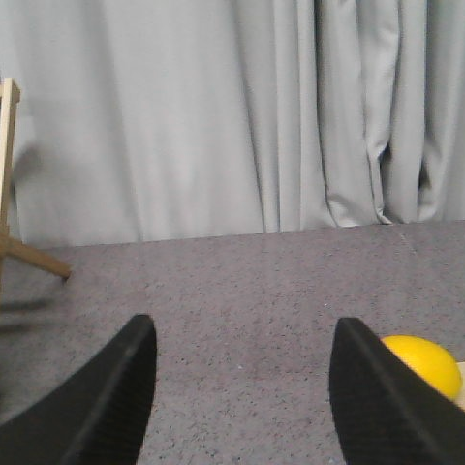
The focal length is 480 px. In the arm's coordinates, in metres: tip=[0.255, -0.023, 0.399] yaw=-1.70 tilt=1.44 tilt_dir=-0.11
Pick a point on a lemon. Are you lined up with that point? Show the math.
Lemon: at (432, 362)
Going straight down, the gripper lands: below the image
Gap right in the image: about 0.145 m
Gap up in the image: about 0.208 m
Image right, in the arm's axes = (cos(yaw), sin(yaw)) = (cos(-1.70), sin(-1.70)) = (-0.129, -0.992)
Image up, in the arm's axes = (-sin(yaw), cos(yaw)) = (0.992, -0.129)
Move = gap right * image right + gap up * image up = 0.145 * (-0.129, -0.992) + 0.208 * (0.992, -0.129) = (0.188, -0.171) m
Target = tip + move = (0.255, -0.023) + (0.188, -0.171) = (0.443, -0.194) m
Length of the move = sqrt(0.188^2 + (-0.171)^2) = 0.254 m
Lined up (within 0.02 m)? 0.254 >= 0.02, so no
